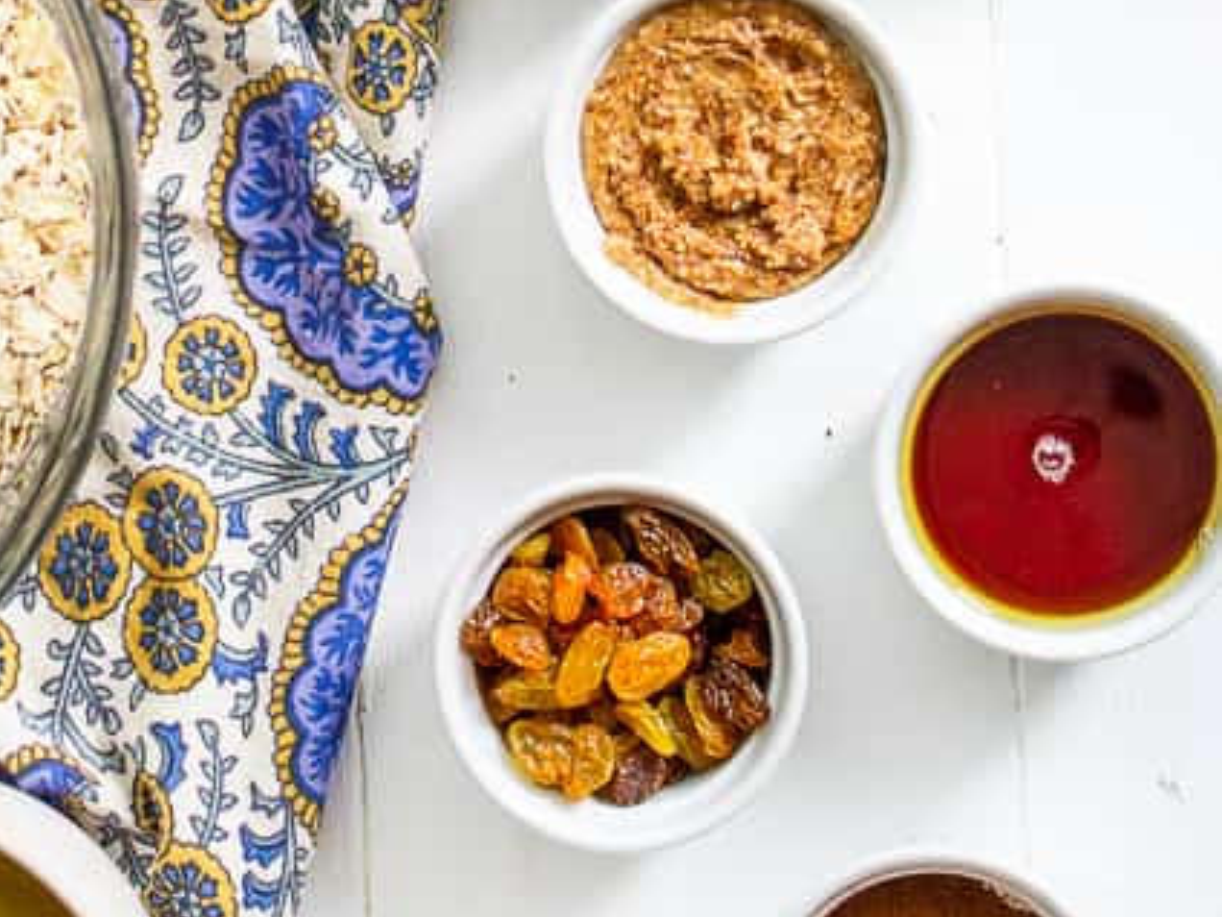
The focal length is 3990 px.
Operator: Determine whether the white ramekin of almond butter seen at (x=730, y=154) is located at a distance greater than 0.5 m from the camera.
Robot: yes
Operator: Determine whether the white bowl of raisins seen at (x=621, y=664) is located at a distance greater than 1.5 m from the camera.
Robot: no
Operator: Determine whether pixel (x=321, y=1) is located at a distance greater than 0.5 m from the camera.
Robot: yes
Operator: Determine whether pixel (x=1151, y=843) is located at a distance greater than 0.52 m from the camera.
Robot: yes
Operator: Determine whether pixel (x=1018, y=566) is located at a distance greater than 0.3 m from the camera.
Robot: yes
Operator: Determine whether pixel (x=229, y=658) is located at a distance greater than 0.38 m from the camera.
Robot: yes
